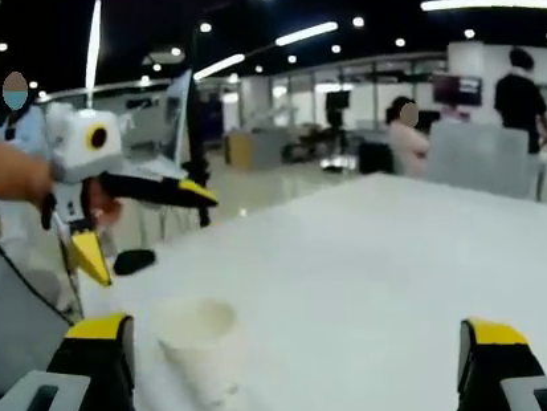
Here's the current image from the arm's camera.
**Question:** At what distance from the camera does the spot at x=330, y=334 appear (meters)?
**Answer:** Around 0.331m.

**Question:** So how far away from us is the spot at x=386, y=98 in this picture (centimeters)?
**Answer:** That's 512.8cm.

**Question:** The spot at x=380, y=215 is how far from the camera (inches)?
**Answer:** 28.7in, roughly.

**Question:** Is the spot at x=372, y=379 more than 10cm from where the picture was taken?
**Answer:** Yes.

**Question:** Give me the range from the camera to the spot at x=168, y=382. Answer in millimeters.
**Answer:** About 261mm.

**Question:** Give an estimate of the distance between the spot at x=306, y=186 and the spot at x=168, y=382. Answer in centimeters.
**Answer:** That's roughly 400.7cm.

